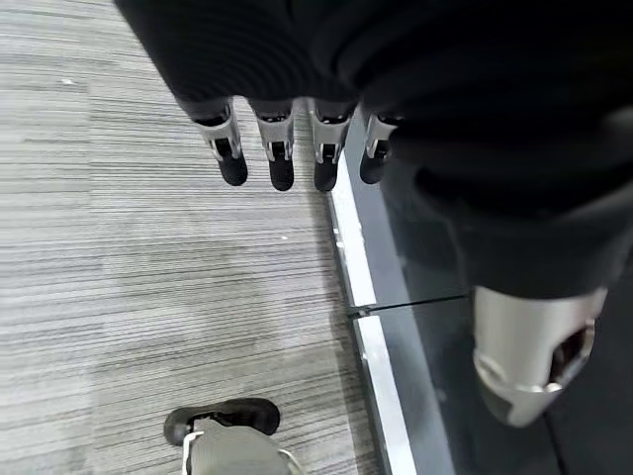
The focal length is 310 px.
Query: Give me the range from the camera to the spot at pixel (7, 31). I need it in cm. Round it. Answer in JSON.
Result: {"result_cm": 64}
Query: Which object has the greater depth, the spot at pixel (360, 447) or the spot at pixel (321, 143)? Answer in JSON.
Result: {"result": "spot at pixel (360, 447)"}
Query: what is distance of the spot at pixel (220, 414) to the camera
I need it in cm. Round it. Answer in JSON.
Result: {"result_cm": 54}
Query: how much farther is the spot at pixel (171, 245) compared to the spot at pixel (491, 386)
I need it in cm. Round it. Answer in JSON.
Result: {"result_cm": 55}
Query: Under 90 cm from the camera, the spot at pixel (316, 282)? Answer in JSON.
Result: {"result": true}
Query: I want to know how far the spot at pixel (321, 143) is from the spot at pixel (171, 245). I need it in cm. Round it. Answer in JSON.
Result: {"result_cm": 55}
